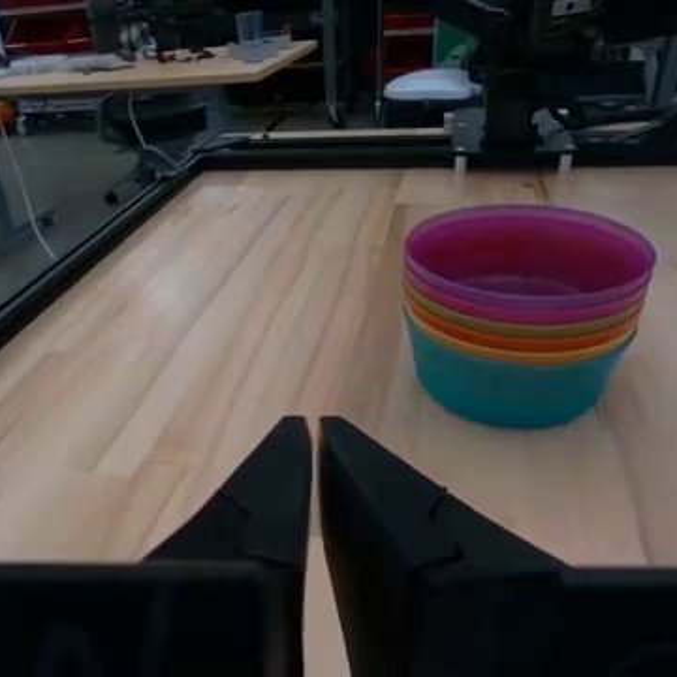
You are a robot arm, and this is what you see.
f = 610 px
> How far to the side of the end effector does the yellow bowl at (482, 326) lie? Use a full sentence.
The sideways correction needed to align the end effector with the yellow bowl at (482, 326) is 8.9 cm to the right.
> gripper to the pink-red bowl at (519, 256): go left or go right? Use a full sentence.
For alignment with the pink-red bowl at (519, 256), the direction of travel is right.
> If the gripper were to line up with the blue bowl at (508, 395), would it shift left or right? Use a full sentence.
For alignment with the blue bowl at (508, 395), the direction of travel is right.
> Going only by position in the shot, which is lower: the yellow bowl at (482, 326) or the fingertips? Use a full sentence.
In the shot, the fingertips appear lower than the yellow bowl at (482, 326).
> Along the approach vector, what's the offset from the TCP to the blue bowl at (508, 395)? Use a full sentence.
Measured along the approach axis, the fingertips are short of the blue bowl at (508, 395) by 17.8 cm.
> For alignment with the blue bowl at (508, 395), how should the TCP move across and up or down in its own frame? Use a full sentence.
To center the blue bowl at (508, 395) on the tool axis, the gripper moves 10.8 cm to the right and 7.1 cm down.
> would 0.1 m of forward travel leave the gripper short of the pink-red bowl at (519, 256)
yes
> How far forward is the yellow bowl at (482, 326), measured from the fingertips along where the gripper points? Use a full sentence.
Looking down the gripper's axis, the fingertips are behind the yellow bowl at (482, 326) by 17.3 cm.
